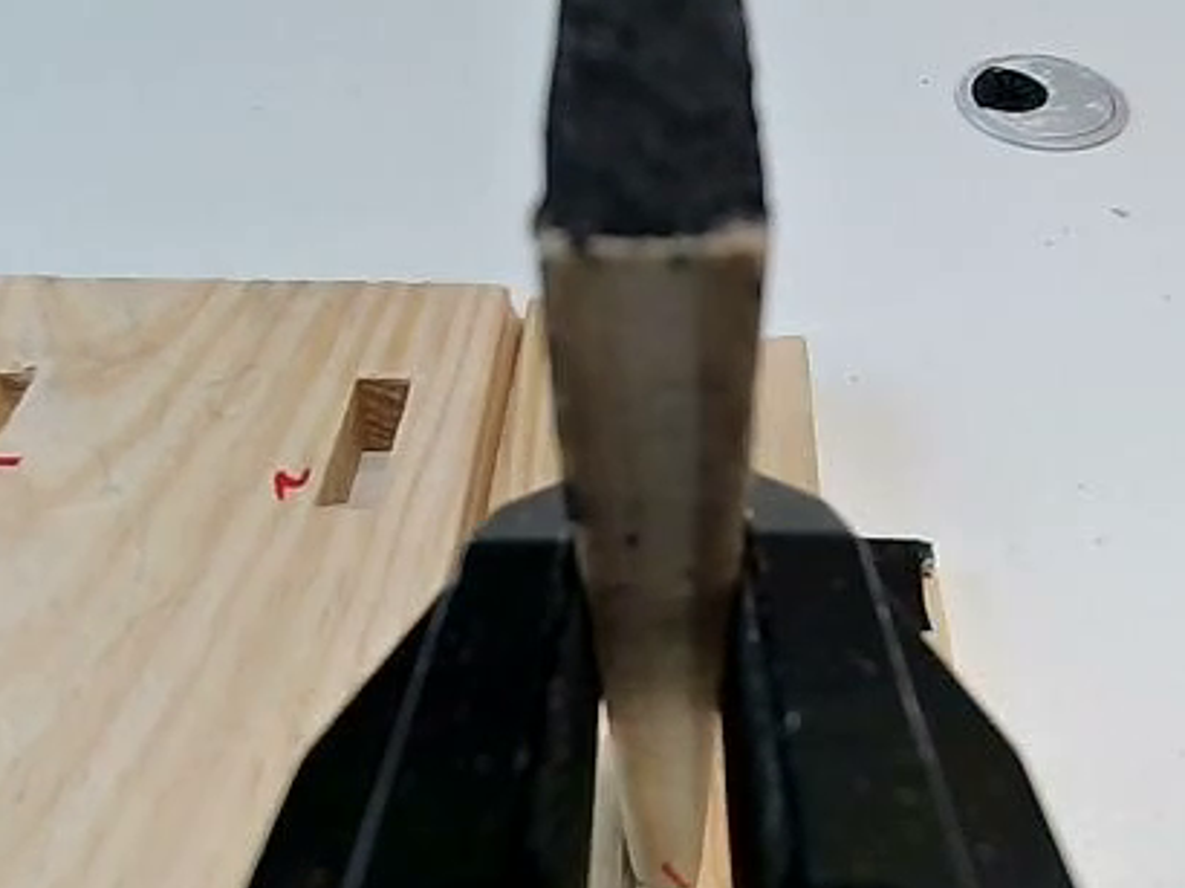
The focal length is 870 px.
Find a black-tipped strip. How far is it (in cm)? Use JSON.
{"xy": [645, 345], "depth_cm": 5.5}
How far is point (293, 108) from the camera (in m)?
0.315
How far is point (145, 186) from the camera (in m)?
0.289
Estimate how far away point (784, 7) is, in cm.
35.7
